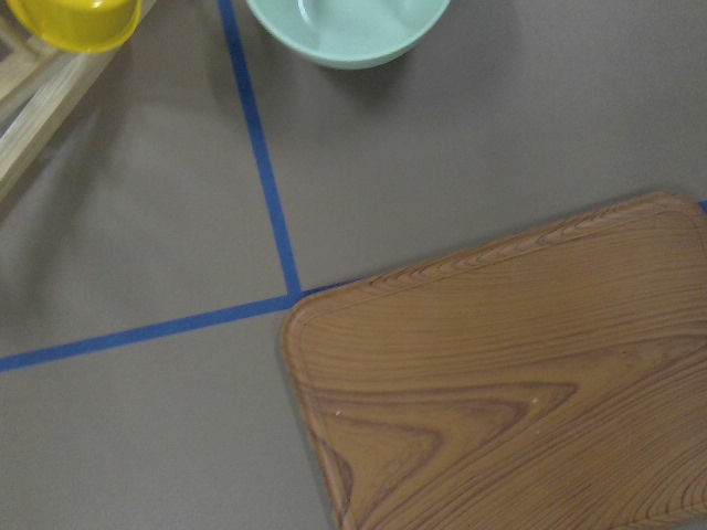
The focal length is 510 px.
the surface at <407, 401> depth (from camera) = 345 millimeters.
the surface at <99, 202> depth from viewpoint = 365 millimeters.
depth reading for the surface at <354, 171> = 360 millimeters.
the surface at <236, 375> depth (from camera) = 359 millimeters.
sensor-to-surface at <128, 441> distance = 360 millimeters.
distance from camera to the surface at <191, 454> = 358 millimeters.
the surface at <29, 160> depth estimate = 359 millimeters.
